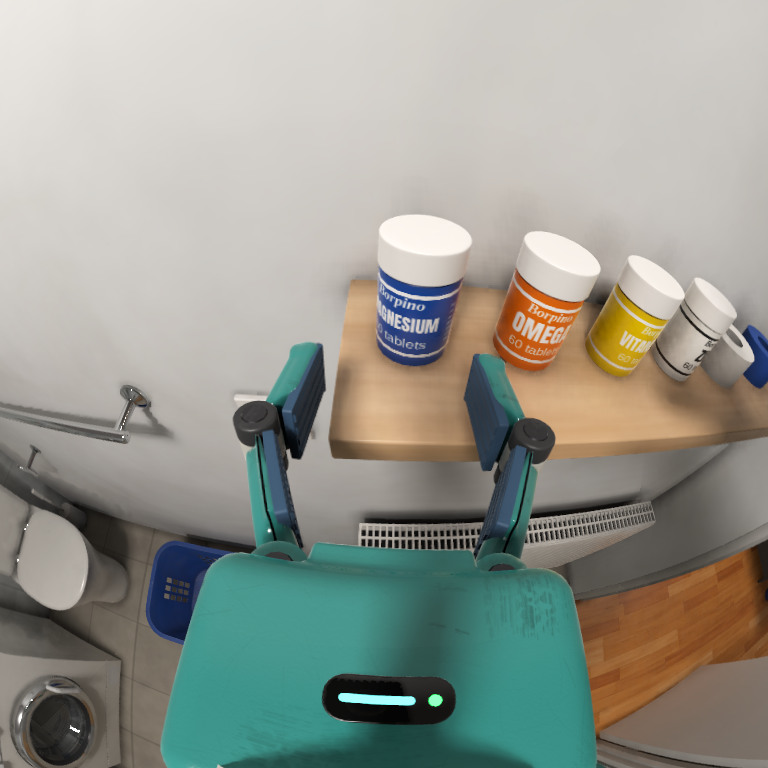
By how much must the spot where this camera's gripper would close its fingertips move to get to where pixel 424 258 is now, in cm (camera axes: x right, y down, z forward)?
(1.3, -5.5, 0.2)

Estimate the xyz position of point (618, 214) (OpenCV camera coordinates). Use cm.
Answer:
(17.7, -12.8, 18.8)

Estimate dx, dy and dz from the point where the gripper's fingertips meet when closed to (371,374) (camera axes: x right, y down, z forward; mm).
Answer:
(-12, -6, 54)

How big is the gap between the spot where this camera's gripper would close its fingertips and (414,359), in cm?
5.6

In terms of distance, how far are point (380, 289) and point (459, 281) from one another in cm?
4.1

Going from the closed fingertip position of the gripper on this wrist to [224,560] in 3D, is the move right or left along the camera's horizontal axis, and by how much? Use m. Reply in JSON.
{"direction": "left", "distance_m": 0.034}

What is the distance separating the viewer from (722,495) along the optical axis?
521 millimetres

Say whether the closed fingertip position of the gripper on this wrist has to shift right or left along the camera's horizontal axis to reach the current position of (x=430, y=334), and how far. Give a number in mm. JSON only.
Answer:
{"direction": "right", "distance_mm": 20}

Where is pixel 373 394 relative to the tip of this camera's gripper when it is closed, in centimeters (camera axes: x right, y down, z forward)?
(-1.1, 0.5, 4.5)

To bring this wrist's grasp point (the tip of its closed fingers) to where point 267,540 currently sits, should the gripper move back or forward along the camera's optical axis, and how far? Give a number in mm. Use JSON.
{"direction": "back", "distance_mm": 62}

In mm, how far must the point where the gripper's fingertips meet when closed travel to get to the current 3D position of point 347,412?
46

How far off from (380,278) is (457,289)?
39 millimetres

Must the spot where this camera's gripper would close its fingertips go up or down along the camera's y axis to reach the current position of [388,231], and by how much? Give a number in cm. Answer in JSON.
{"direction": "up", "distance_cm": 7.3}

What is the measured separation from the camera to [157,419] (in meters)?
0.43

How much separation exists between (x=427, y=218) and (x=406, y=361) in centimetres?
8.1

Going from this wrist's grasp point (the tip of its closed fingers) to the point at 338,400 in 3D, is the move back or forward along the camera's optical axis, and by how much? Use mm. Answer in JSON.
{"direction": "forward", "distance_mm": 42}

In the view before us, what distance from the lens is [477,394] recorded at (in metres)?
0.13

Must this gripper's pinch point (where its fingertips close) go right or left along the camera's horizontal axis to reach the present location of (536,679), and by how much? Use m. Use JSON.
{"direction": "right", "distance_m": 0.019}

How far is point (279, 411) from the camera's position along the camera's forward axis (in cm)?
10.9

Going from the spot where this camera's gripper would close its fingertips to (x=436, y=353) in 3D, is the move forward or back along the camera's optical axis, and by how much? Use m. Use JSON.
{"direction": "forward", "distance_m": 0.055}
